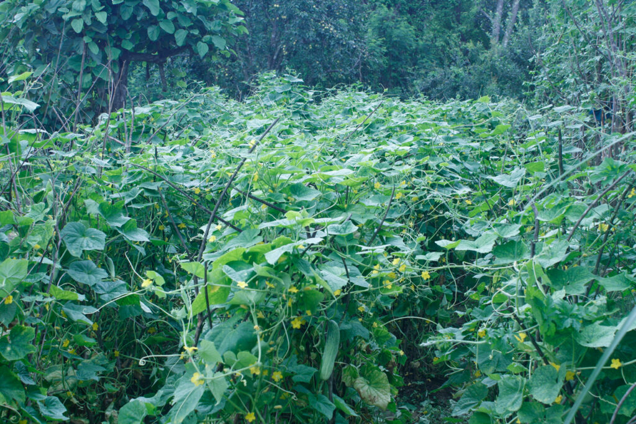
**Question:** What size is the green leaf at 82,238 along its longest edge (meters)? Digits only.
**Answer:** 0.17

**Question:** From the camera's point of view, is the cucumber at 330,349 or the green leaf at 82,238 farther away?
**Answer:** green leaf

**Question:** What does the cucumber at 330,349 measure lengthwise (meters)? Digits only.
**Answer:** 0.18

